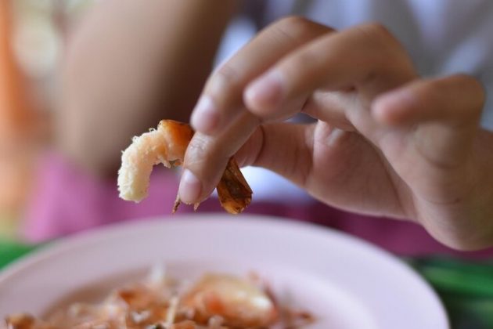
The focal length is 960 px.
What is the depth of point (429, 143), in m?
0.369
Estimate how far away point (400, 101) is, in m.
0.331
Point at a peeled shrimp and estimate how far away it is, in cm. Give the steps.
Position in the image: (170, 156)
Edge pixels: (123, 153), (251, 190)
Size in pixels = sqrt((251 - 123)^2 + (190 - 153)^2) = 133 px
True size ≈ 5.5 cm
Distance from the camera = focal length * true size / size in pixels = 960 * 5.5 / 133 = 39.7 cm
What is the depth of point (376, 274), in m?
0.504
